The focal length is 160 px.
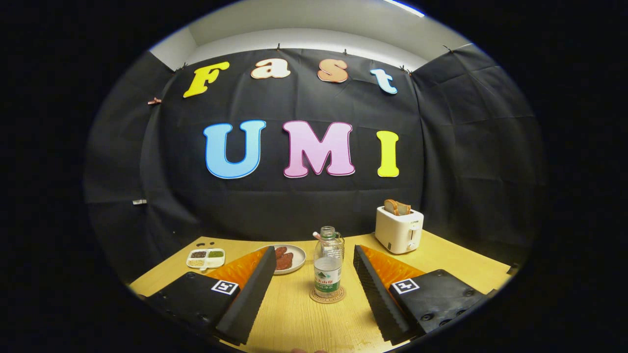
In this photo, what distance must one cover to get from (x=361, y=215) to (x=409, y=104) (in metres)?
0.951

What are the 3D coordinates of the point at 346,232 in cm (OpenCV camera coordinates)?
(14.0, 28.5, 76.8)

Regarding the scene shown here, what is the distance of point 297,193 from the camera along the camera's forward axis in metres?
0.704

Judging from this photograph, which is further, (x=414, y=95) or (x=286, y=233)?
(x=414, y=95)

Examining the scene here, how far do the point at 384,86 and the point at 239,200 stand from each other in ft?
3.858

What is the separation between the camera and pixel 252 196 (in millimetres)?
665

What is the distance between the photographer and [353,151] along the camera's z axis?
77.4cm

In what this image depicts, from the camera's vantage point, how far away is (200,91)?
576mm

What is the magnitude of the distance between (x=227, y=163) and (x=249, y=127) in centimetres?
21.3

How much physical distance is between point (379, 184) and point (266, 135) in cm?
63.2

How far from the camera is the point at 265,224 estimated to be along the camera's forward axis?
680mm

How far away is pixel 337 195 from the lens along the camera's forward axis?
75.0 cm

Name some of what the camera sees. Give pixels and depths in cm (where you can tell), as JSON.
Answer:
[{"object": "clear plastic bottle", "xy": [328, 262]}, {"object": "small white divided tray", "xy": [206, 258], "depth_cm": 42.4}, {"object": "round coaster", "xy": [327, 295], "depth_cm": 29.0}, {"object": "glass cup", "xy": [341, 242]}, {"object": "wooden table", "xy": [294, 318]}, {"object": "white toaster", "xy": [399, 229], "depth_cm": 47.5}]

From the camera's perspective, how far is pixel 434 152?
891 mm

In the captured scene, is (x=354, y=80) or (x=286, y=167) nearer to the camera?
(x=286, y=167)

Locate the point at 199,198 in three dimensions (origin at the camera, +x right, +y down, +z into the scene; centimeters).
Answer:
(-57.4, 8.8, 61.5)

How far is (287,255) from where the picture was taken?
1.684ft

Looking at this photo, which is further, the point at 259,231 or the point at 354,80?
the point at 354,80
